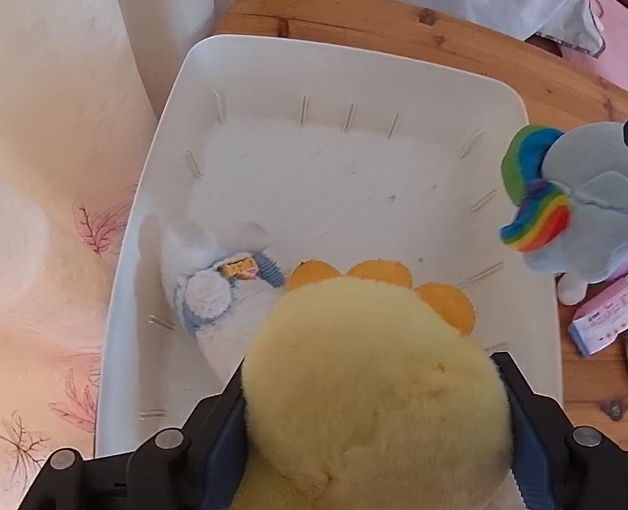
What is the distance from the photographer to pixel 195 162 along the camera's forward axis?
10.34 inches

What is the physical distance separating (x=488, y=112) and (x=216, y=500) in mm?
272

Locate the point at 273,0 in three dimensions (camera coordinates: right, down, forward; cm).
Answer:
(-5.5, -27.7, 36.3)

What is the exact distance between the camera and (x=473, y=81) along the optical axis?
23.2 cm

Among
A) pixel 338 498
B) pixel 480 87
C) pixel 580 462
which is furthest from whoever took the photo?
pixel 480 87

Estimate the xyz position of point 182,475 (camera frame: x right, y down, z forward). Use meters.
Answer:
(-0.029, 0.045, 0.070)

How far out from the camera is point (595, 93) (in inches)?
15.98

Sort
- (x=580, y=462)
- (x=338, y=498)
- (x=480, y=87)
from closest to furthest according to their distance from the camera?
(x=580, y=462)
(x=338, y=498)
(x=480, y=87)

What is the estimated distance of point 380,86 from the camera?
252 mm

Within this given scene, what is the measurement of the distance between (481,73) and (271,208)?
0.945 feet

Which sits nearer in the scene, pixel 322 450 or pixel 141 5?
pixel 322 450

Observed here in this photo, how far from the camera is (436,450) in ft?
0.257

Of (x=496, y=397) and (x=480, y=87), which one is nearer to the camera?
(x=496, y=397)

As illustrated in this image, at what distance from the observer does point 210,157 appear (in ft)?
0.904

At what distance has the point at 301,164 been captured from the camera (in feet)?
0.943

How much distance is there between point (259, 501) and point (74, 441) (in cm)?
29.2

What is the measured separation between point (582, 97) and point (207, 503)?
56.0 cm

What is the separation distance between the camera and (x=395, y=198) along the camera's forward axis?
0.290m

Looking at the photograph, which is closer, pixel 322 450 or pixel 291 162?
pixel 322 450

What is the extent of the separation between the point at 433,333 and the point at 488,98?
214mm

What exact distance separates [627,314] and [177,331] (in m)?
0.342

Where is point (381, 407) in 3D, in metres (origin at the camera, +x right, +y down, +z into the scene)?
(0.014, 0.035, 0.083)

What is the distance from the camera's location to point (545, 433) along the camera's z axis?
6.9cm
